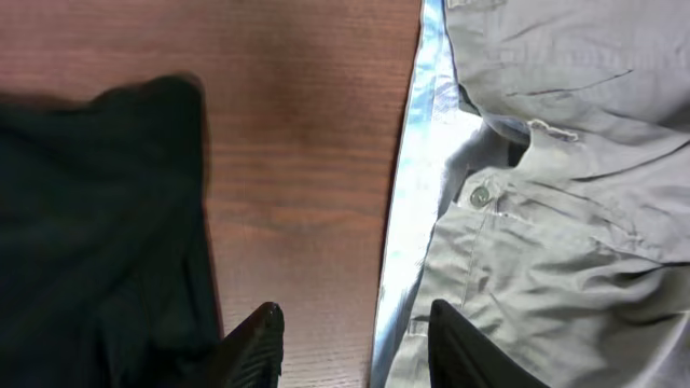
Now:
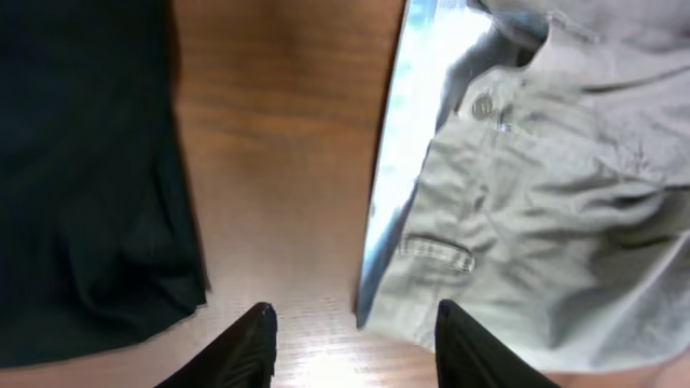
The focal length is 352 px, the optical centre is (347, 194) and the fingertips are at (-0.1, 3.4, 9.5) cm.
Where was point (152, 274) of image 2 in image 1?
[177, 360]
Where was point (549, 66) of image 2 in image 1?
[535, 164]
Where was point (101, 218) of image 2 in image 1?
[137, 308]
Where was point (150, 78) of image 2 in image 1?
[185, 181]
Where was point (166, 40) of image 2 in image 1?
[200, 148]
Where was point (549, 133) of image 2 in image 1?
[544, 216]
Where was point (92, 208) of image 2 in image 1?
[129, 299]
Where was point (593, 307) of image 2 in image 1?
out of view
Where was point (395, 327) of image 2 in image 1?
out of view
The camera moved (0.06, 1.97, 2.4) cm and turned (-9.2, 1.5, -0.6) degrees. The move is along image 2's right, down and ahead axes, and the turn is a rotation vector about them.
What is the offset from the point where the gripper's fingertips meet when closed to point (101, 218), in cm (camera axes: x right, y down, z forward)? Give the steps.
Same point in image 1: (137, 308)
Lens distortion: small
With the camera's turn undone = (137, 308) rotated by (9.2, -1.5, 0.6) degrees = (132, 247)
Disparity in x = 132 - 101 = 31 px
Pixels from centre = 132 - 347 = -215 px
Depth = (focal length × move right - pixels from centre × move ahead) / disparity = (352 × 0.06 - (-215) × 2.4) / 31 = (21.12 - (-516)) / 31 = 537.12 / 31 = 17.3 cm
Right of the camera ≈ -12.3 cm
Down from the camera ≈ 1.2 cm
From the fingertips = (right, down, depth) - fingertips = (-12.3, 1.2, 17.3) - (-0.1, 3.4, 9.5) = (-12.2, -2.2, 7.8) cm
Between the fingers? no
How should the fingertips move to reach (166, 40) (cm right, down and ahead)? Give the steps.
Same point in image 1: (200, 148)
Lens distortion: small
With the camera's turn undone = (200, 148) rotated by (9.2, -1.5, 0.6) degrees = (184, 86)
Disparity in y = 86 - 40 = 46 px
Pixels from centre = 86 - 194 = -108 px
Depth = (focal length × move down - pixels from centre × move ahead) / disparity = (352 × 1.97 - (-108) × 2.4) / 46 = (693.44 - (-259.2)) / 46 = 952.64 / 46 = 20.7 cm
Right of the camera ≈ -10.8 cm
Down from the camera ≈ -9.2 cm
From the fingertips = (right, down, depth) - fingertips = (-10.8, -9.2, 20.7) - (-0.1, 3.4, 9.5) = (-10.7, -12.6, 11.2) cm
Between the fingers? no
